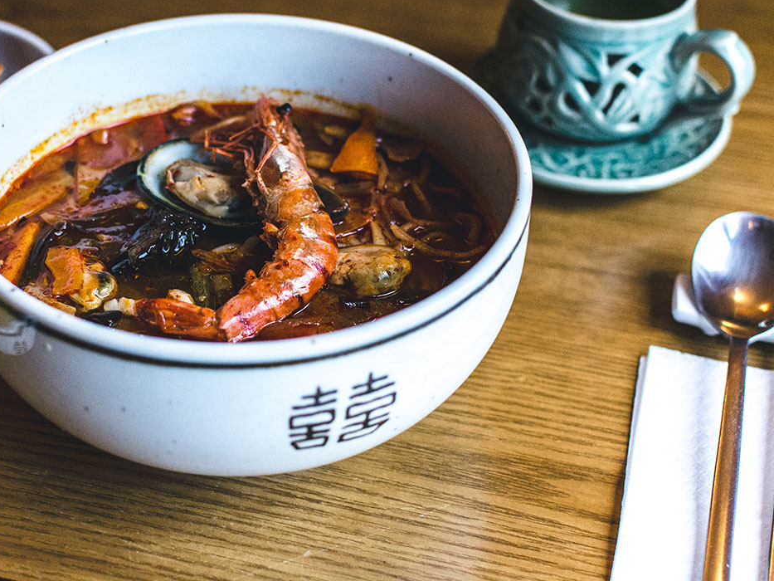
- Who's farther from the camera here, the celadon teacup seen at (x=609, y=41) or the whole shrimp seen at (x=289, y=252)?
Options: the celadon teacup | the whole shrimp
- the celadon teacup
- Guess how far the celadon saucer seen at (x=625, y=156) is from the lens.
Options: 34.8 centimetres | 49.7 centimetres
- 49.7 centimetres
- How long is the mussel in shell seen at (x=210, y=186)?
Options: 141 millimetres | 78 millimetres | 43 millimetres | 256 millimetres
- 78 millimetres
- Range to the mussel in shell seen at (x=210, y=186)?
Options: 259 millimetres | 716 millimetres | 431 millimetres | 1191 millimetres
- 431 millimetres
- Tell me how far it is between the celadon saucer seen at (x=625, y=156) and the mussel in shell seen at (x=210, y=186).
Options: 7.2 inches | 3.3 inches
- 7.2 inches
